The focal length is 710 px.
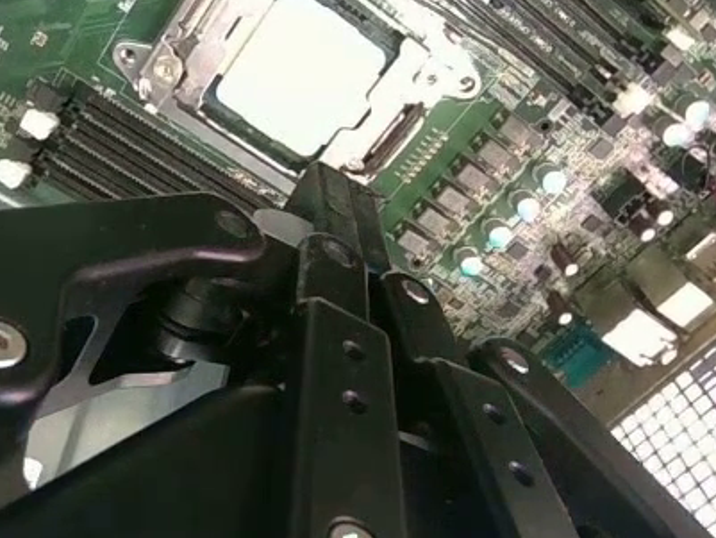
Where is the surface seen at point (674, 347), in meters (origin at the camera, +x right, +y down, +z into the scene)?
(0.112, 0.028, 0.266)

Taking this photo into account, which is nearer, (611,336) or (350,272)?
(350,272)

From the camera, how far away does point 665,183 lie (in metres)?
0.262

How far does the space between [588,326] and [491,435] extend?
21.4 centimetres

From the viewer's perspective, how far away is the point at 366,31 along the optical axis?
8.67 inches

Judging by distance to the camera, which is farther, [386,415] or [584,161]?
[584,161]

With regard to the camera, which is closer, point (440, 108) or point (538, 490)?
point (538, 490)

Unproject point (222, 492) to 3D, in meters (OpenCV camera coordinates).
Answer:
(-0.014, 0.023, 0.072)

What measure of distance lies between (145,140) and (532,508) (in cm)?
19.0

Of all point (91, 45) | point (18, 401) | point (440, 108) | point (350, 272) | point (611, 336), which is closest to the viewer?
point (18, 401)

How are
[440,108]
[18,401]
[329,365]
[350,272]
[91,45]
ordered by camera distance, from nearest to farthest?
1. [18,401]
2. [329,365]
3. [350,272]
4. [91,45]
5. [440,108]

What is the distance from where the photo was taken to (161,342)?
10.7 cm

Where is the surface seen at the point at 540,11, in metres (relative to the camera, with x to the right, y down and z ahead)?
(0.056, -0.080, 0.223)

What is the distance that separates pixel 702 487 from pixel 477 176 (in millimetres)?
121

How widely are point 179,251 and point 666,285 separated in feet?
0.690

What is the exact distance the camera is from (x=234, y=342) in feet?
0.366

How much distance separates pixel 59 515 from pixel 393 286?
7.5cm

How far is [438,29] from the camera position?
224mm

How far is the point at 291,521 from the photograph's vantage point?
0.214ft

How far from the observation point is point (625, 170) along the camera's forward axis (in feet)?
0.851

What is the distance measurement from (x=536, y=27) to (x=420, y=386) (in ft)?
0.532

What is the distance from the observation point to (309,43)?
0.215 metres

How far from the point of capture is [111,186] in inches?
9.49
